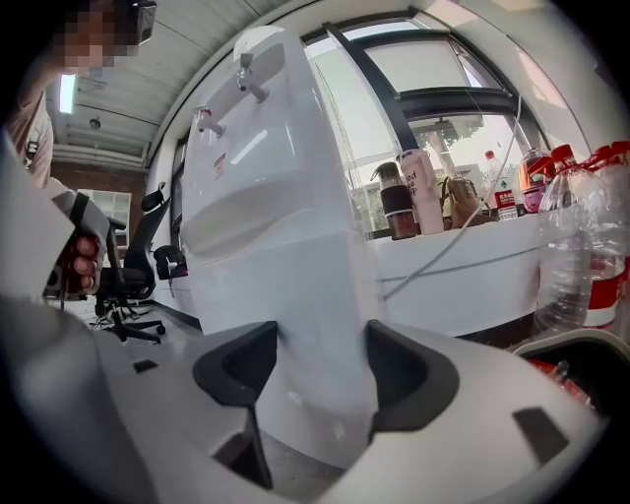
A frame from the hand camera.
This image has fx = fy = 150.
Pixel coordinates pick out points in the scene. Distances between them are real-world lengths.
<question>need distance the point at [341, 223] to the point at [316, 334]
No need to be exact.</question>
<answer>3 in.</answer>
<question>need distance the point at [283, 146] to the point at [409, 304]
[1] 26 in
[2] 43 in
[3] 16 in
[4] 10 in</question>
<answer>[3]</answer>
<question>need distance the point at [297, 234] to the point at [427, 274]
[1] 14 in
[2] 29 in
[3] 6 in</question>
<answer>[1]</answer>
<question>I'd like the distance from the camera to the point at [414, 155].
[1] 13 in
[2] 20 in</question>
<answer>[1]</answer>
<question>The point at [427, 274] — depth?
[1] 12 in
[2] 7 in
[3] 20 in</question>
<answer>[1]</answer>
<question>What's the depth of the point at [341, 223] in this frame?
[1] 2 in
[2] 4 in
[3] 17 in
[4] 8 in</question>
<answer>[2]</answer>
